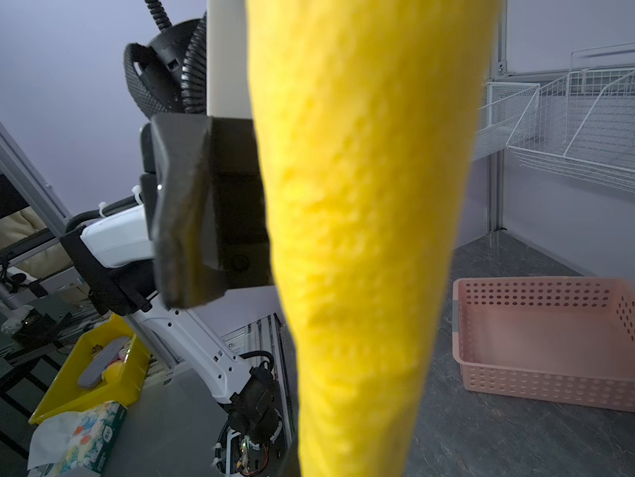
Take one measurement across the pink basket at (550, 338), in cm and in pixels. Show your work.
Physical size: about 22.8 cm
Edges: (566, 402), (582, 277)
Size in pixels = sqrt((582 - 566)^2 + (402 - 277)^2) = 126 px
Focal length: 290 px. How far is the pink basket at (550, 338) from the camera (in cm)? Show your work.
Depth = focal length * physical size / size in pixels = 290 * 22.8 / 126 = 52.5 cm
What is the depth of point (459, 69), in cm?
4.2
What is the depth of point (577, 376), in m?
0.42
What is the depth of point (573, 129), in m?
0.59
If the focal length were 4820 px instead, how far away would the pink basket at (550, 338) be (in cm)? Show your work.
Depth = focal length * physical size / size in pixels = 4820 * 22.8 / 126 = 872.2 cm
